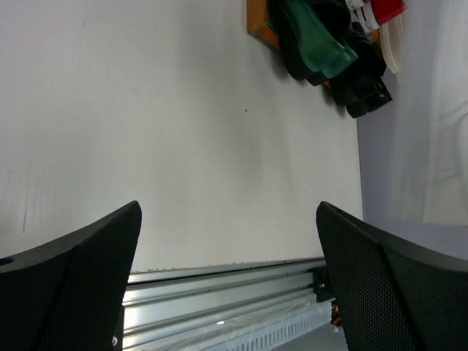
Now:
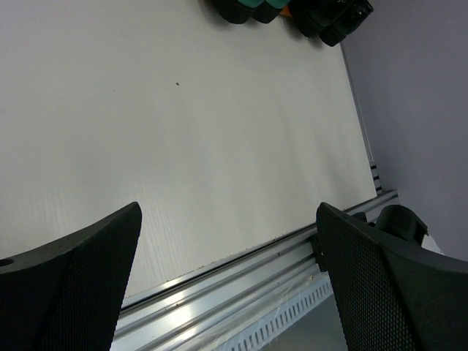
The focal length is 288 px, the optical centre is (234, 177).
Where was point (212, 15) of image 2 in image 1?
[277, 68]
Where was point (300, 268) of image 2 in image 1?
[302, 293]
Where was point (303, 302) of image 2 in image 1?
[299, 324]
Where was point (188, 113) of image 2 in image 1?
[249, 135]
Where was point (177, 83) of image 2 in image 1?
[246, 110]
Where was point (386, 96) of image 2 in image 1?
[385, 170]
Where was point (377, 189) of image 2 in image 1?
hidden
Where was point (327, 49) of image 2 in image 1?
[349, 119]
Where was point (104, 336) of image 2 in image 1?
on the gripper
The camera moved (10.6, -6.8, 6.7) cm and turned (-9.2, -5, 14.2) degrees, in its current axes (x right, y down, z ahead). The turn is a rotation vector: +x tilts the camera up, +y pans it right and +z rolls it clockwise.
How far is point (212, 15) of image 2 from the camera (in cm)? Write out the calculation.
Match in image 1: (277, 68)
Lens distortion: small
Without the rotation = (277, 68) rotated by (9.2, 5, -14.2) degrees = (270, -2)
Parallax in x = 270 - 212 = 58 px
Pixels from centre = 270 - 234 = 36 px
Depth = (focal length * move right - pixels from centre * move ahead) / parallax = (288 * 10.6 - 36 * 6.7) / 58 = (3052.8 - 241.2) / 58 = 2811.6 / 58 = 48.5 cm
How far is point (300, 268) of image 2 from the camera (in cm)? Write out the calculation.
Match in image 1: (302, 293)
Lens distortion: small
Without the rotation = (302, 293) rotated by (9.2, 5, -14.2) degrees = (346, 222)
Parallax in x = 346 - 300 = 46 px
Pixels from centre = 346 - 234 = 112 px
Depth = (focal length * move right - pixels from centre * move ahead) / parallax = (288 * 10.6 - 112 * 6.7) / 46 = (3052.8 - 750.4) / 46 = 2302.4 / 46 = 50.1 cm
